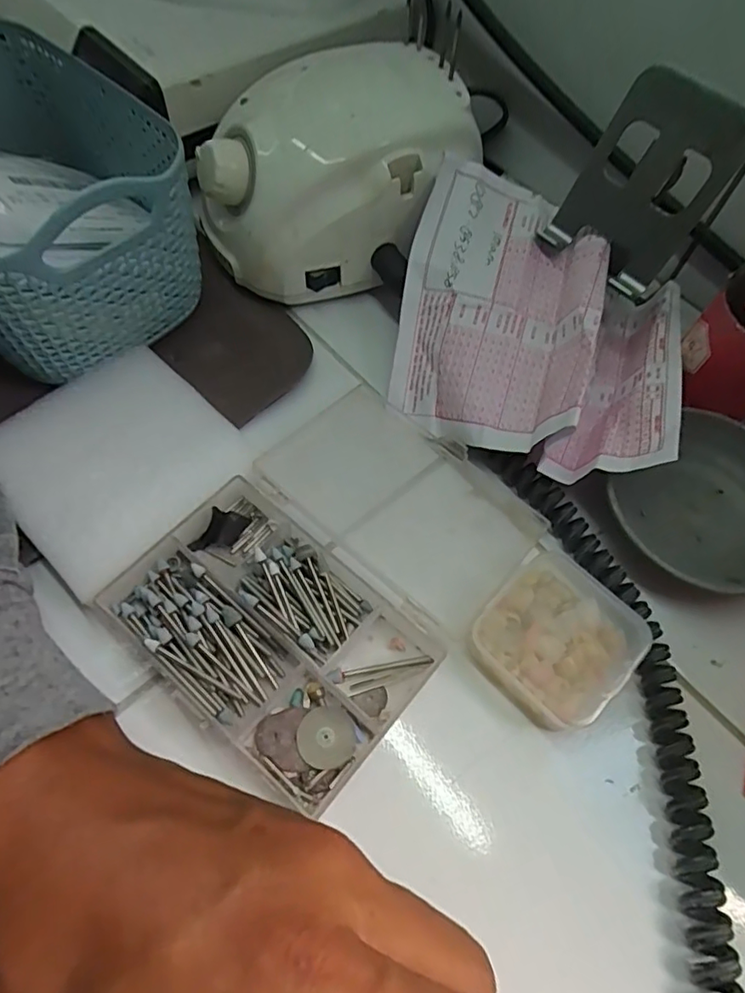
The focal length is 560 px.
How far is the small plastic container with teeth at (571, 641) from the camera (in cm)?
22.8
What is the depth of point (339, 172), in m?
0.265
